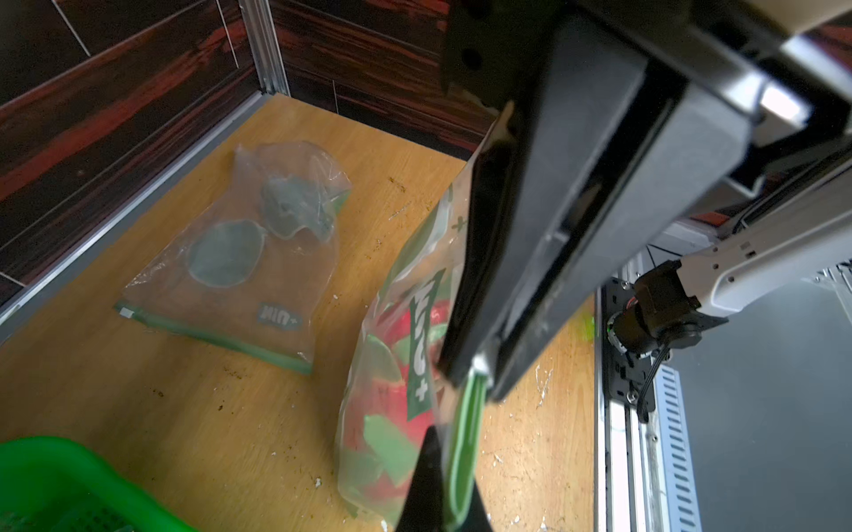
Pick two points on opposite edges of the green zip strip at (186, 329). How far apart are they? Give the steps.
Actual span: about 25.4 cm
Endpoints: (114, 306), (311, 370)
Span in pixels = sqrt((311 - 114)^2 + (370 - 306)^2) = 207 px
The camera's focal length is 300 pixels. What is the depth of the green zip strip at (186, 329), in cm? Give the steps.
Depth = focal length * actual span / span in pixels = 300 * 25.4 / 207 = 36.8 cm
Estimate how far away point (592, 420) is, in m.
0.41
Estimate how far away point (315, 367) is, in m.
0.38
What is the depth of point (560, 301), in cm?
7.7
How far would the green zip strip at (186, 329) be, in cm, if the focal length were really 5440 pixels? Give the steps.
Depth = focal length * actual span / span in pixels = 5440 * 25.4 / 207 = 667.5 cm
